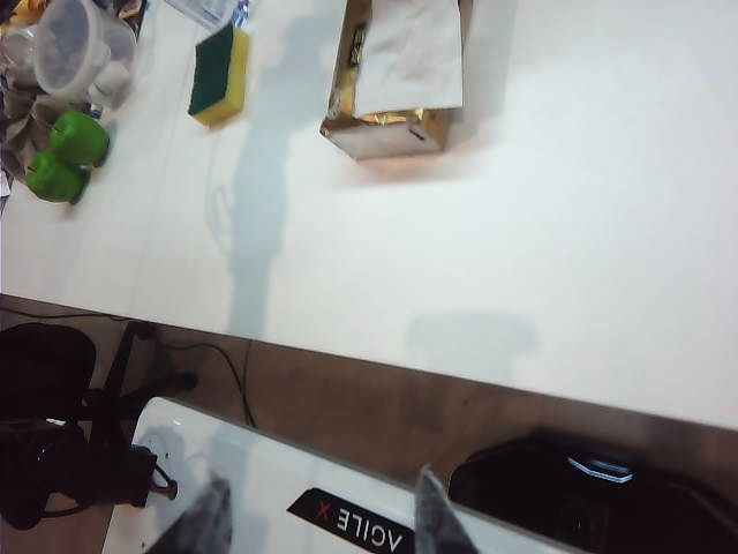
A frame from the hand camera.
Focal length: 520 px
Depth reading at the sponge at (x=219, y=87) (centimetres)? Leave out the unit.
62.1
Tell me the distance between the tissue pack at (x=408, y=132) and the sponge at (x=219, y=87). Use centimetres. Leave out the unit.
31.9
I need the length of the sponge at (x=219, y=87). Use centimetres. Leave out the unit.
11.6
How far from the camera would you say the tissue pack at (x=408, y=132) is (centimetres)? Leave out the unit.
40.7
